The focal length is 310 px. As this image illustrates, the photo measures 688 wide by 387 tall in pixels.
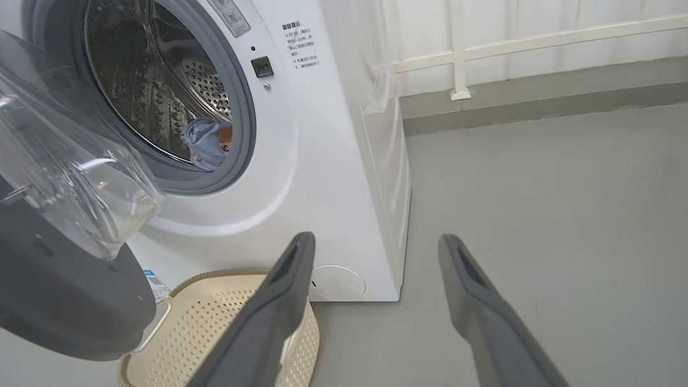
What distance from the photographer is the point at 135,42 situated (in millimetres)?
615

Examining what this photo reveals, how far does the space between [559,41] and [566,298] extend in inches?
34.81

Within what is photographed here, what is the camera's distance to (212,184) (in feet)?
1.652

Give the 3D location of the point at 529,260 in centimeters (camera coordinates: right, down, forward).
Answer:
(34.4, 12.4, 54.9)

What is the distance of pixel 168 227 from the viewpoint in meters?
0.565

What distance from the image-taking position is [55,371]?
672 mm

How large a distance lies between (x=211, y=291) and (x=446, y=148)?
0.770m

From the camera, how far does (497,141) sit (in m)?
0.937

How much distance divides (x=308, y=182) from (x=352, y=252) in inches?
5.47

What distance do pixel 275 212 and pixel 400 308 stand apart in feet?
0.916

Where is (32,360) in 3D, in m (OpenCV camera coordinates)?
(-0.708, 0.380, 0.716)

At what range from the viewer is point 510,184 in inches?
29.44

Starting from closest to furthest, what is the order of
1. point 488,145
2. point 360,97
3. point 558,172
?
1. point 360,97
2. point 558,172
3. point 488,145

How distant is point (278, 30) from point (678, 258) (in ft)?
2.288

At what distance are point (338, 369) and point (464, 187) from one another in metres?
0.531

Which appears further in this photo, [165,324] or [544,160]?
[544,160]

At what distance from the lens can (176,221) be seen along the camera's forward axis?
0.565 meters

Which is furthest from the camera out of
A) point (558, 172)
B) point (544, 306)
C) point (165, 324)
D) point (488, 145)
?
point (488, 145)

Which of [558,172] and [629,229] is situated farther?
[558,172]

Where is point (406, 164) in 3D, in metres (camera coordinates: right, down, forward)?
(0.154, -0.070, 0.751)

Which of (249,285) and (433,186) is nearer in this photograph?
(249,285)

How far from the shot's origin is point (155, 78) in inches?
26.66

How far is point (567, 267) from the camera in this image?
51.5 cm
